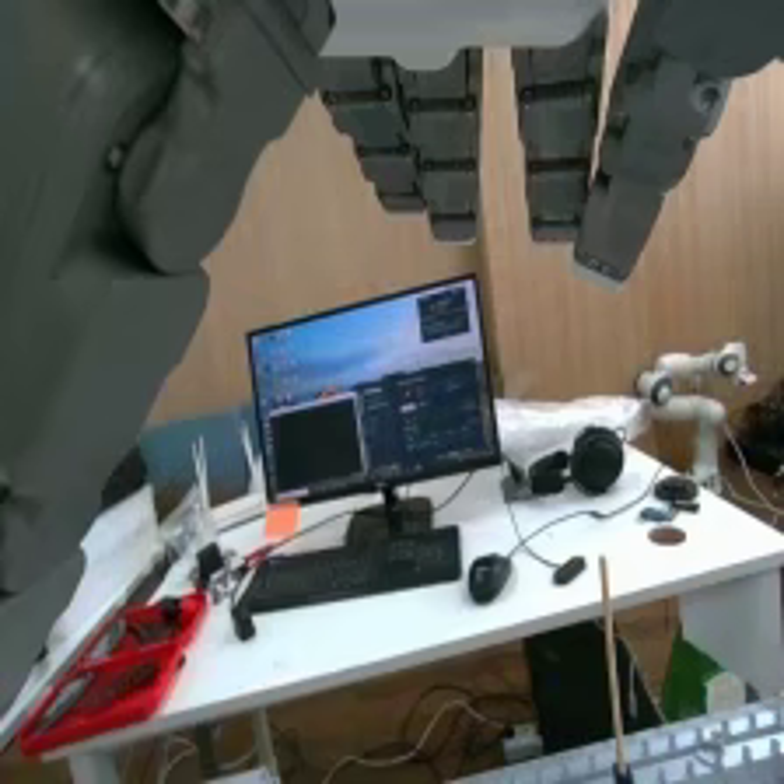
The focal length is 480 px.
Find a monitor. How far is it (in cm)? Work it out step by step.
Pixel: (397, 390)
Edges: (257, 412), (488, 372)
Size in the image = √((488 − 257)² + (412 − 372)²) = 234 px
Real size ≈ 53.2 cm
Distance from the camera = focal length × real size ÷ size in the image = 480 × 53.2 ÷ 234 = 109.1 cm
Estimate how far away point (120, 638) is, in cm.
90.5
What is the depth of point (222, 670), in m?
0.781
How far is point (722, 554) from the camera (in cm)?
75.7
